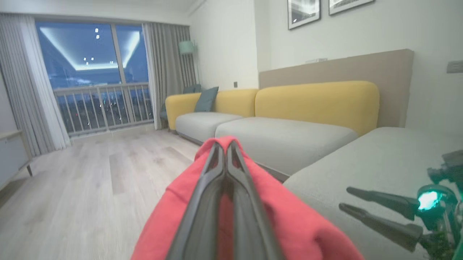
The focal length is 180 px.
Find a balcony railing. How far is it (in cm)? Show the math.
Location: (105, 107)
Opposite edges: (100, 85), (107, 130)
Size in the image = sqrt((107 - 100)**2 + (130 - 85)**2) = 46 px
Actual size ~ 88.4 cm
Depth = focal length * actual size / size in the image = 180 * 88.4 / 46 = 345.9 cm
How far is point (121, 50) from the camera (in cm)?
355.2
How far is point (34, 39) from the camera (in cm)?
243.4
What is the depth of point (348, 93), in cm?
133.3
